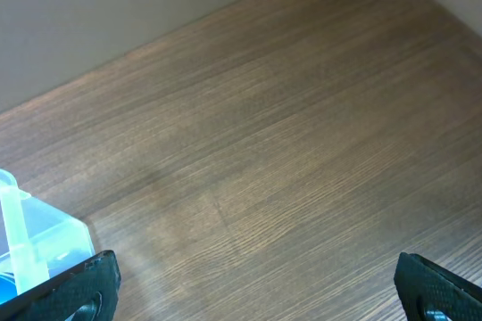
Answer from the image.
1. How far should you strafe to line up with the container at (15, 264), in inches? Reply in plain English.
The off-center distance of the container at (15, 264) from the gripper centerline is 7.6 inches left.
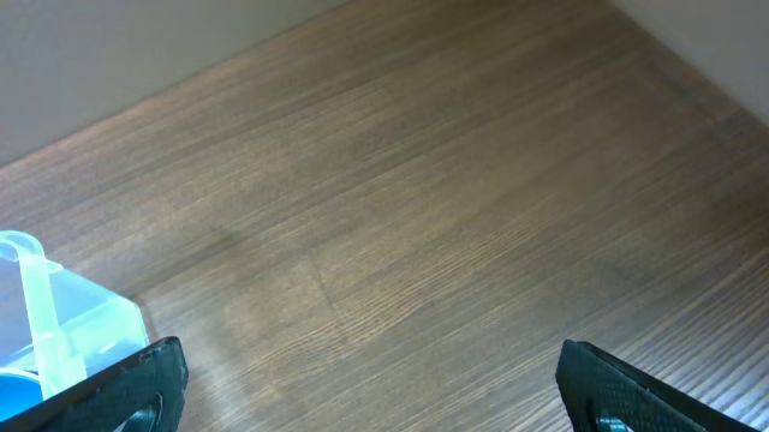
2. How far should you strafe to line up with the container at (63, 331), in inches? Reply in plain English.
The off-center distance of the container at (63, 331) from the gripper centerline is 7.7 inches left.
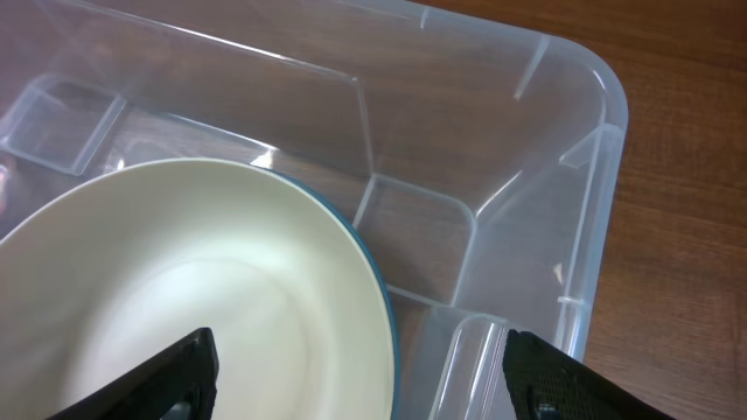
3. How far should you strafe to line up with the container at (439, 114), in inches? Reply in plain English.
The off-center distance of the container at (439, 114) from the gripper centerline is 1.5 inches right.
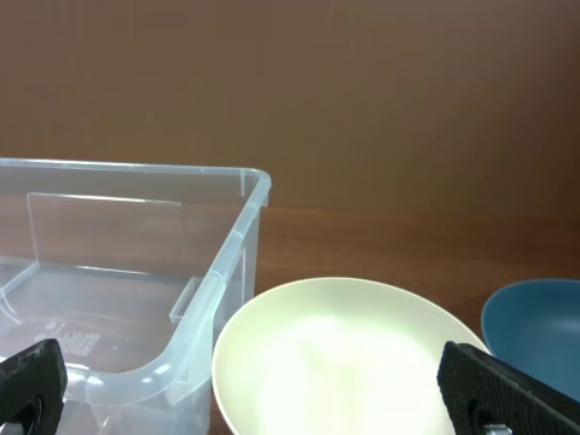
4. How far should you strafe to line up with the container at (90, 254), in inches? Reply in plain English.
The off-center distance of the container at (90, 254) from the gripper centerline is 8.1 inches left.
